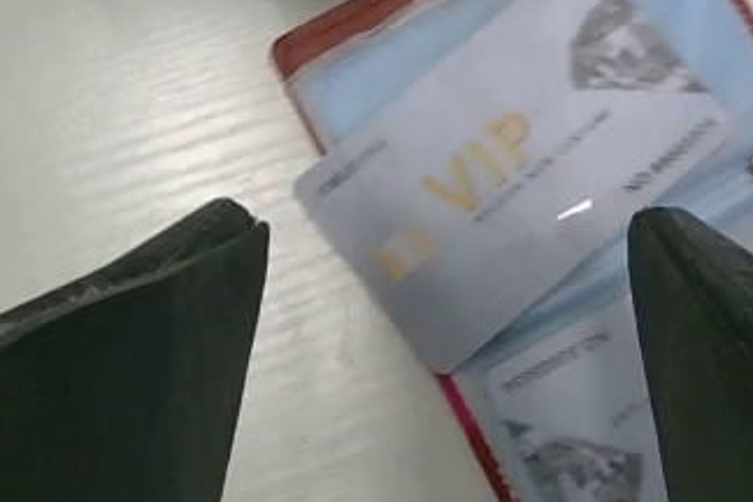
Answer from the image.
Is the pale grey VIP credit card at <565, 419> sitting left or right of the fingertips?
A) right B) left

A

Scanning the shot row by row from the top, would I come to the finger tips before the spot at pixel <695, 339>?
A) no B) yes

B

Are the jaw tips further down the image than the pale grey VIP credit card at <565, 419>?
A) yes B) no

B

